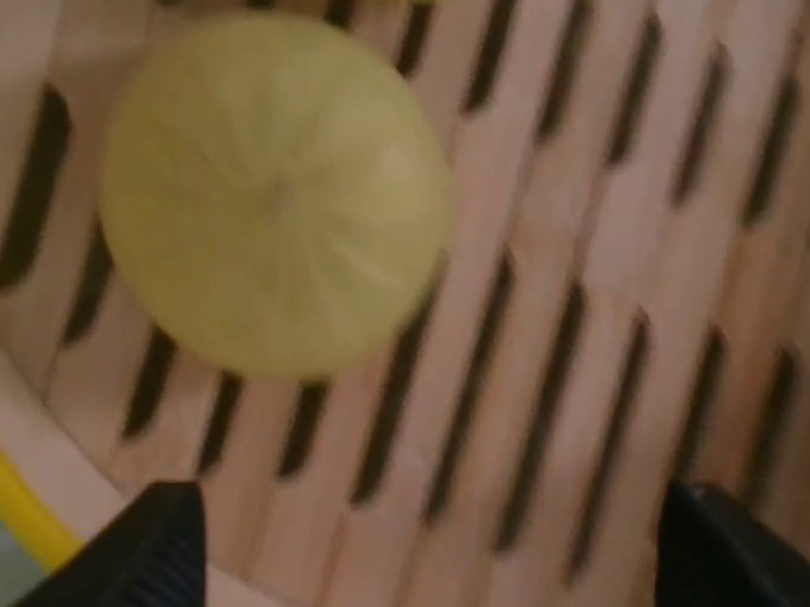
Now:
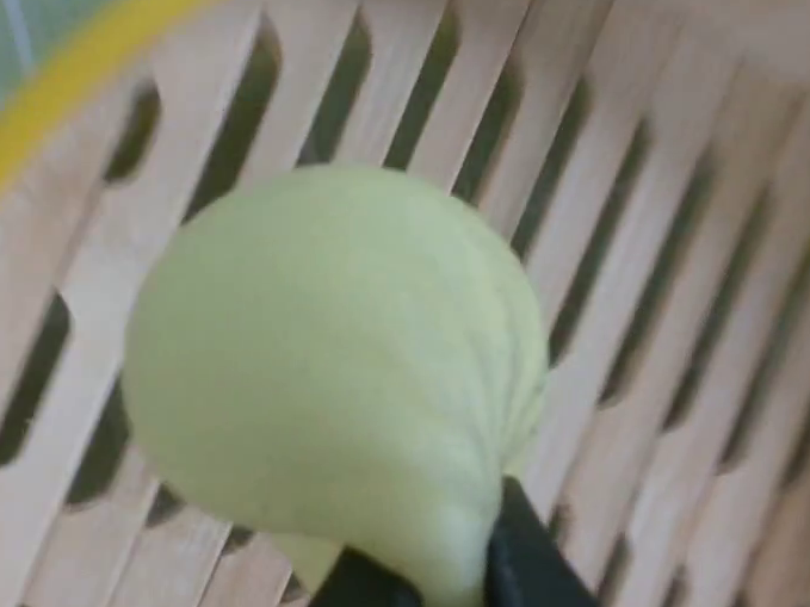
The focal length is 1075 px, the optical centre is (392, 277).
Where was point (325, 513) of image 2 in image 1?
moved
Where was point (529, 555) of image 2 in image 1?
on the gripper
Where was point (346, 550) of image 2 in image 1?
on the gripper
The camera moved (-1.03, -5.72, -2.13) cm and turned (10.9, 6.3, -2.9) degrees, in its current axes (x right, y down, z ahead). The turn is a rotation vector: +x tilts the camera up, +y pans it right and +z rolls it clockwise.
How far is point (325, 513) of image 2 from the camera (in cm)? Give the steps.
Same point in image 1: it moved, so can't triangulate
Depth by eye ~ 10.1 cm
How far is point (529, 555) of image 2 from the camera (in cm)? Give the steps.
Same point in image 1: it moves with the camera, so can't triangulate
Depth by eye ~ 9.6 cm
